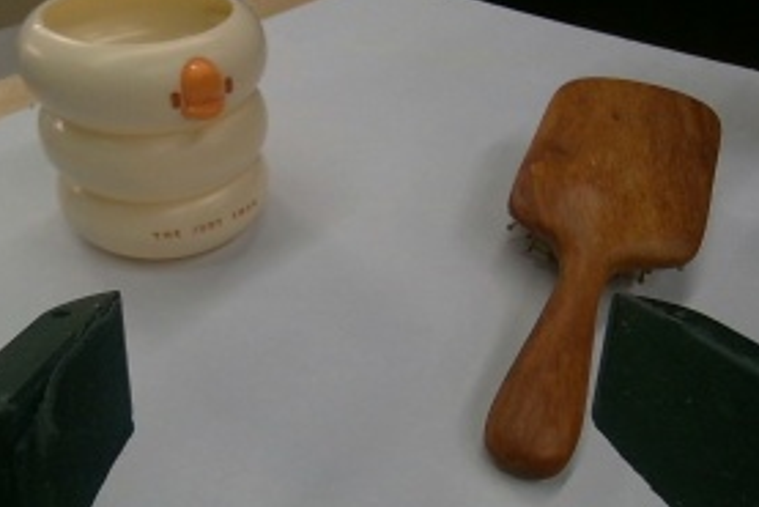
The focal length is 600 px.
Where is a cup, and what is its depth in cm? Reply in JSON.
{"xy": [146, 110], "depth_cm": 22.5}
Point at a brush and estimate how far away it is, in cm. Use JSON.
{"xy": [612, 165], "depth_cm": 27.3}
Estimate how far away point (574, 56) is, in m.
0.462
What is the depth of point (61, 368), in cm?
7.6
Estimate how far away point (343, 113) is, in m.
0.392
